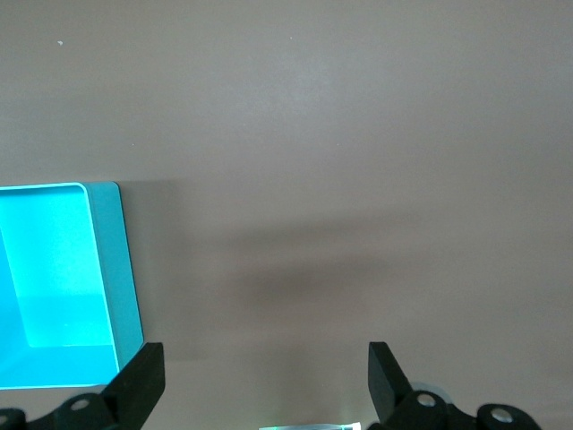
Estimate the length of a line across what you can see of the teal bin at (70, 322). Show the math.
Actual span ≈ 32.8 cm
Edge pixels: (67, 183), (72, 386)
Span in pixels = √((72 - 67)² + (386 - 183)²) = 203 px
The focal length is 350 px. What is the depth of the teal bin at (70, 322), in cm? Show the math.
Distance = focal length · actual span / span in pixels = 350 · 32.8 / 203 = 56.6 cm
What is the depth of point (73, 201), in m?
0.575
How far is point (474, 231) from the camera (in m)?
0.569
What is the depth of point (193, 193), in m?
0.570
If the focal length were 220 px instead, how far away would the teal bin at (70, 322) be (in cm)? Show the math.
Distance = focal length · actual span / span in pixels = 220 · 32.8 / 203 = 35.5 cm
